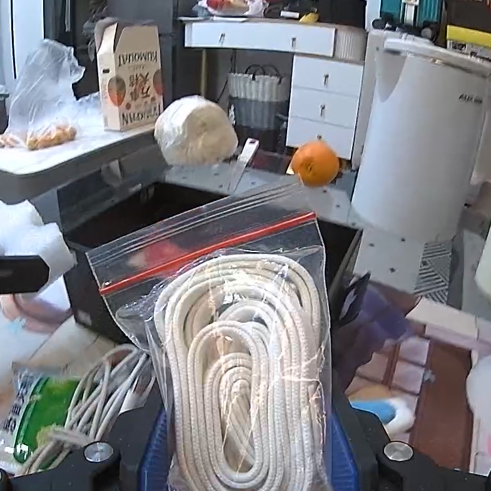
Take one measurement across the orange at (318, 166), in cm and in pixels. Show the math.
Real size ≈ 6.1 cm
Edges: (300, 146), (331, 180)
Size in the image = √((331 - 300)² + (180 - 146)²) = 46 px
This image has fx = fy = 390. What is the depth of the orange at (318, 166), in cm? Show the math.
Depth = focal length × real size / size in the image = 390 × 6.1 / 46 = 51.7 cm
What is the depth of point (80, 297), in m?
0.25
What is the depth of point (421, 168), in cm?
37.8
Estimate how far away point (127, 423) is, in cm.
9.0
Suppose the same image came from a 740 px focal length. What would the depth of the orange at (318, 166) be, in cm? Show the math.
Depth = focal length × real size / size in the image = 740 × 6.1 / 46 = 98.1 cm
